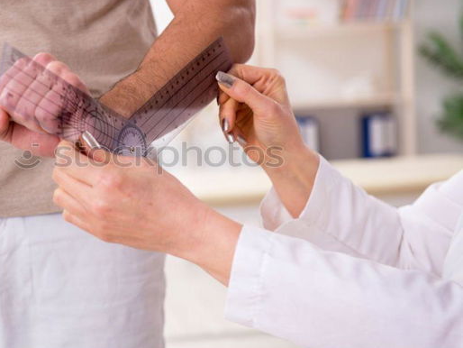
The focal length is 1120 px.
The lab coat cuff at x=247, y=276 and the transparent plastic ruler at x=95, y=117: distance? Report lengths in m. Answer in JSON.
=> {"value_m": 0.26}
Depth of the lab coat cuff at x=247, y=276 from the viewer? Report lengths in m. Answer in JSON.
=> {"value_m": 1.29}
